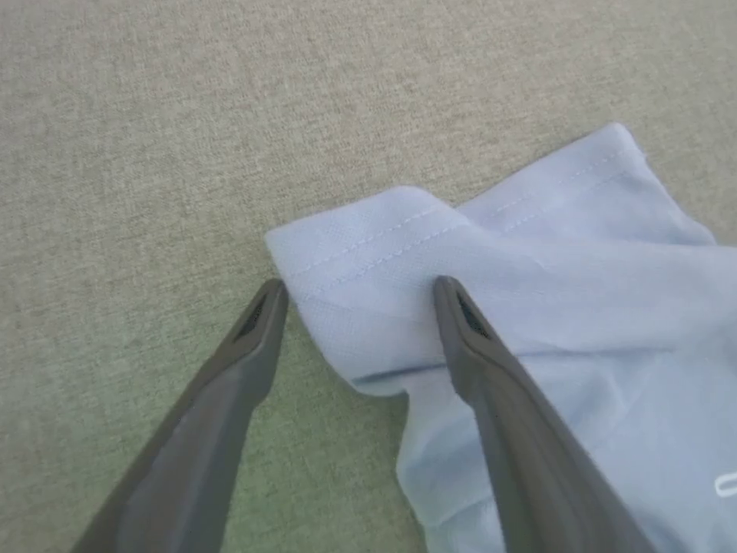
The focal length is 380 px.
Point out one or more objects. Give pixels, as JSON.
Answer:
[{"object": "sleeve", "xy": [394, 254]}]

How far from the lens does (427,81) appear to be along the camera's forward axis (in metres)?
0.13

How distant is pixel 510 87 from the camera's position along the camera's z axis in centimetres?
13.2

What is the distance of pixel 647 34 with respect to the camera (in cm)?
14.7

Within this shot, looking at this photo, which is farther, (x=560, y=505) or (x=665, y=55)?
(x=665, y=55)

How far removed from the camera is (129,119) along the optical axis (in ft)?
0.36

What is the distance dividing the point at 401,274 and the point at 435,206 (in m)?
0.02

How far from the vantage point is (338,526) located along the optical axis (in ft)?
0.34

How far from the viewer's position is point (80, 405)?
96 millimetres

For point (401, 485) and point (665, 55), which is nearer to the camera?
point (401, 485)

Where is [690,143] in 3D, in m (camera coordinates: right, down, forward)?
(0.119, -0.049, 0.139)

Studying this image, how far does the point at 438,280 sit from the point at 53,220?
11.4 cm

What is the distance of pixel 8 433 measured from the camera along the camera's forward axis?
0.303 feet

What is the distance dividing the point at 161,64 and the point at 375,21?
0.249ft

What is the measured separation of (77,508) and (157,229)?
78 mm

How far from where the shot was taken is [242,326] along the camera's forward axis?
0.287ft

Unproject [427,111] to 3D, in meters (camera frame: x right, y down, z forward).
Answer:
(0.020, -0.056, 0.125)

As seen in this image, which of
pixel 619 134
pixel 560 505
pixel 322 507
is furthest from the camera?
pixel 619 134
